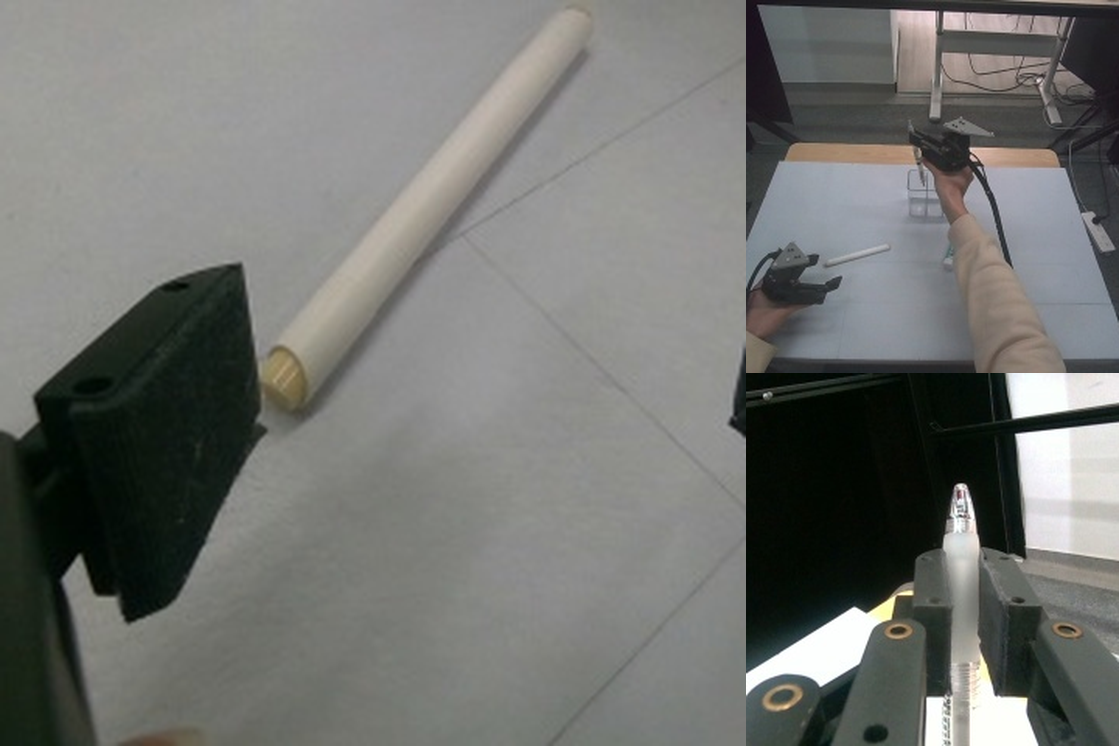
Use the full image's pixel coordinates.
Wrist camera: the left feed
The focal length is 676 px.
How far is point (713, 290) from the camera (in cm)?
16.2
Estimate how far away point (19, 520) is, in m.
0.061
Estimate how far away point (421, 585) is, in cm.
12.5
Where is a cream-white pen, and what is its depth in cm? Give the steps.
Position in the image: (417, 218)
Endpoints: (404, 189), (446, 221)
Span in the image = √((446 - 404)² + (221 - 189)²) = 53 px
True span ≈ 1.2 cm
Distance = focal length · true span / span in the image = 676 · 1.2 / 53 = 15.3 cm
